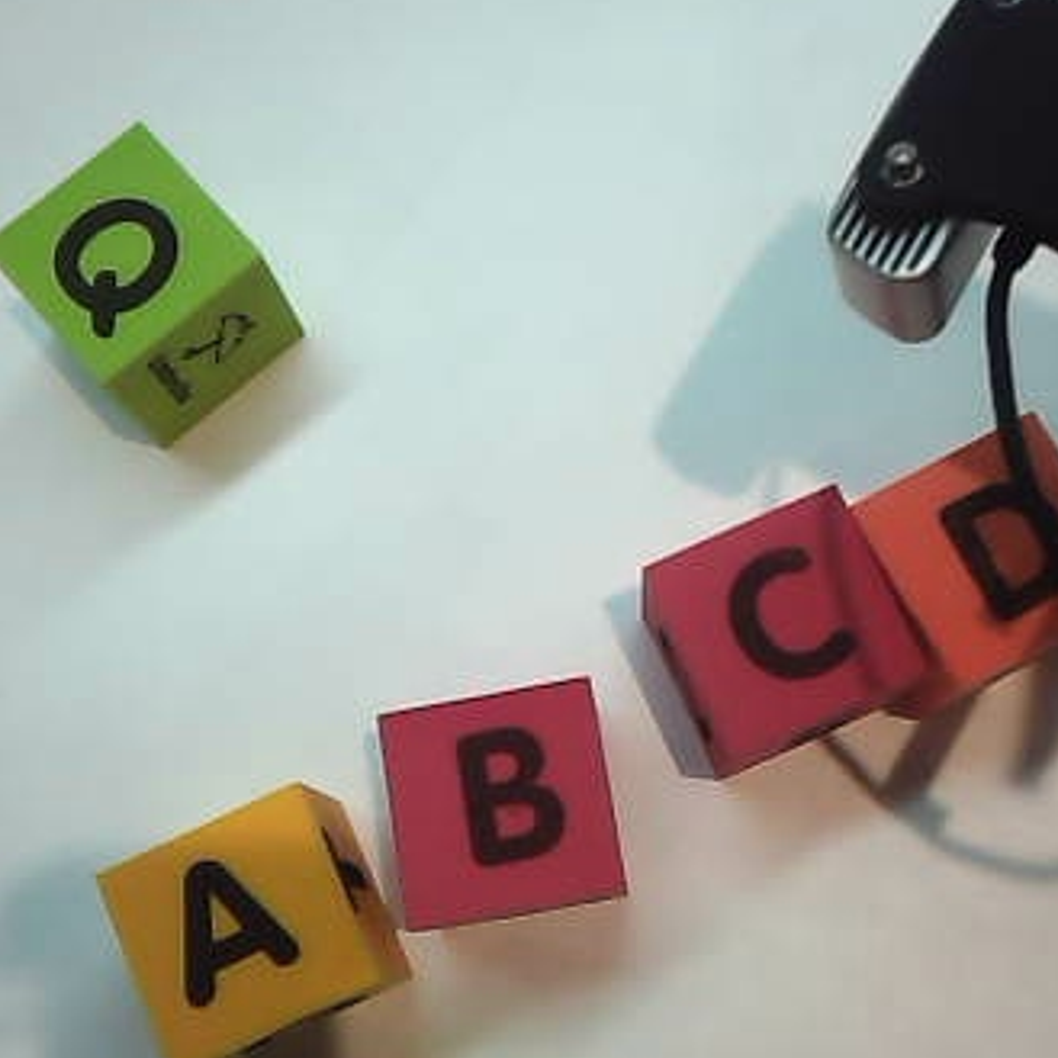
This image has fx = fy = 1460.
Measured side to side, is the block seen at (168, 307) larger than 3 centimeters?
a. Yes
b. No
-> a
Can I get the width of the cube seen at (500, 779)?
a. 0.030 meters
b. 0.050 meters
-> b
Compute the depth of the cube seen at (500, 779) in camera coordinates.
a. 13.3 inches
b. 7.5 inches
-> a
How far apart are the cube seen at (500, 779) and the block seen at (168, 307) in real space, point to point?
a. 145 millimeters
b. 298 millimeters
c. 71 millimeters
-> a
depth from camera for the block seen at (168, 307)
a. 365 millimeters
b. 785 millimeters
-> a
